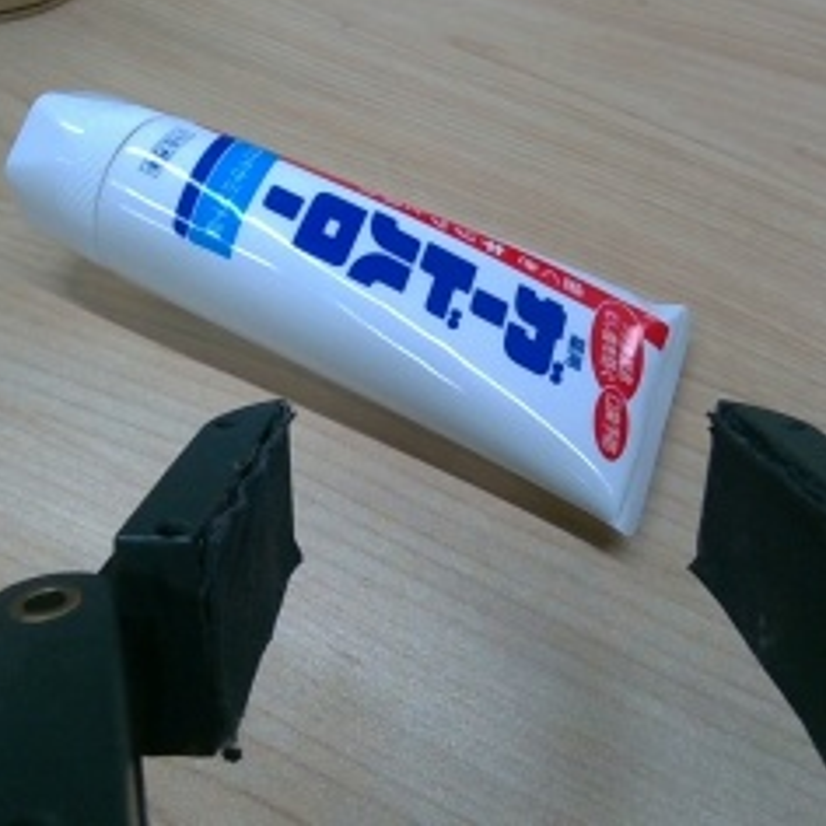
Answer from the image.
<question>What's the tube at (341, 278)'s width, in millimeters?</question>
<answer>39</answer>
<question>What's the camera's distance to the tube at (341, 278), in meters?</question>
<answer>0.15</answer>
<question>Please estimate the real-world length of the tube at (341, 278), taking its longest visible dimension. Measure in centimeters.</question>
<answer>15</answer>
